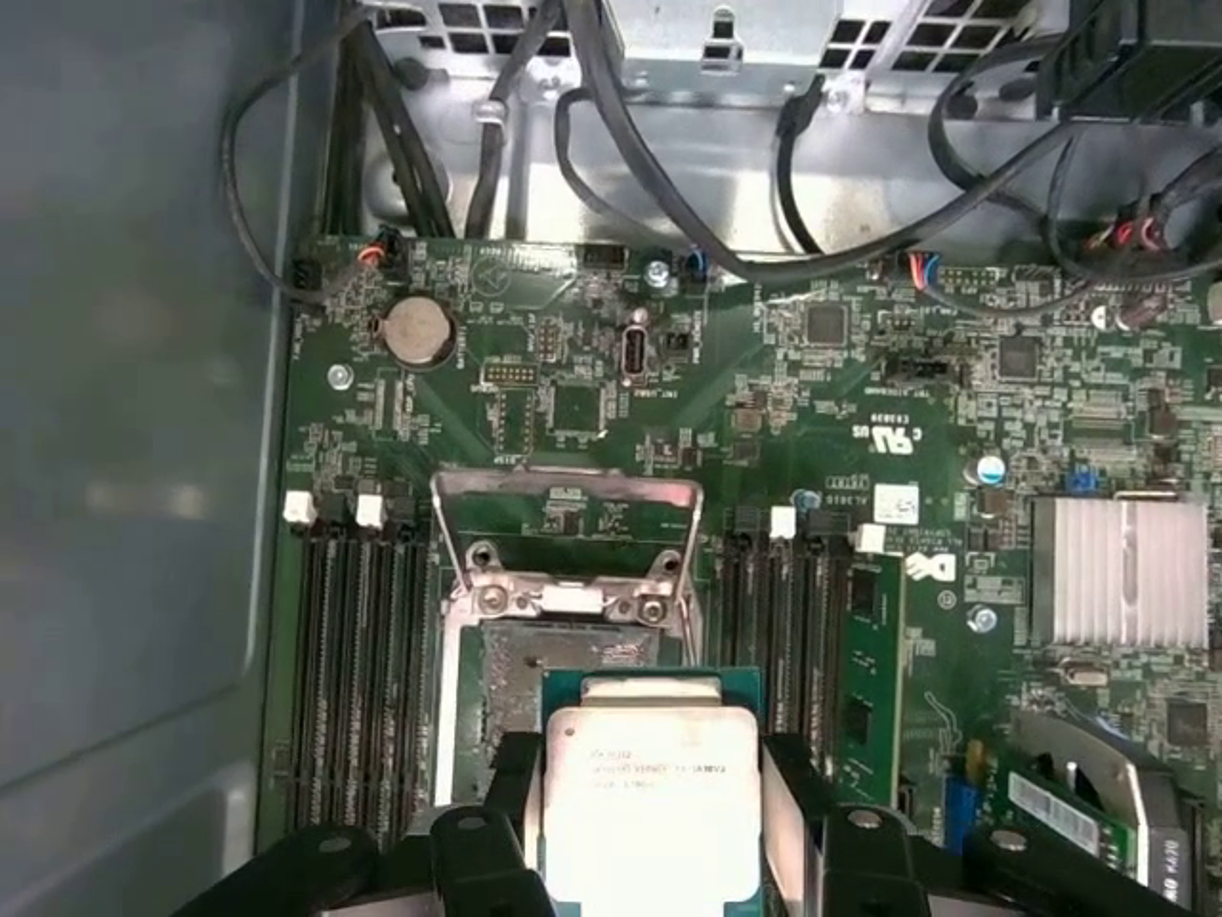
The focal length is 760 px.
1. The coin battery at (415, 329) width? Round it.
2 centimetres
2. How far is the coin battery at (415, 329) from where the picture was taken? Round it.
22 centimetres
3. Report the depth value at the cover at (568, 486). Round it.
23 centimetres
4. Tell me the distance from the camera to the finned silver heatsink at (1117, 572). Round it.
21 centimetres
